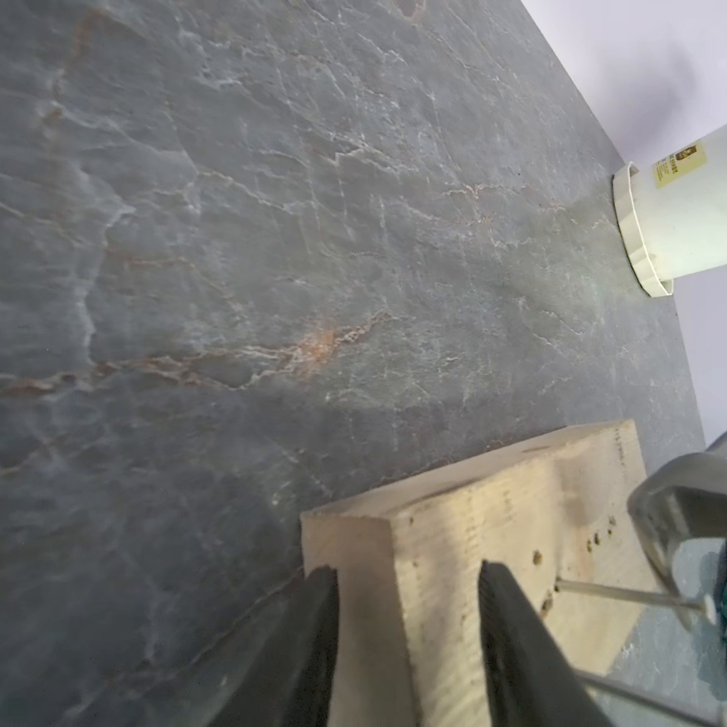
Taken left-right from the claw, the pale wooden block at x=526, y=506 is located 0.041 m to the right.
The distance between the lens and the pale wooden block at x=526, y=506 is 0.133 m.
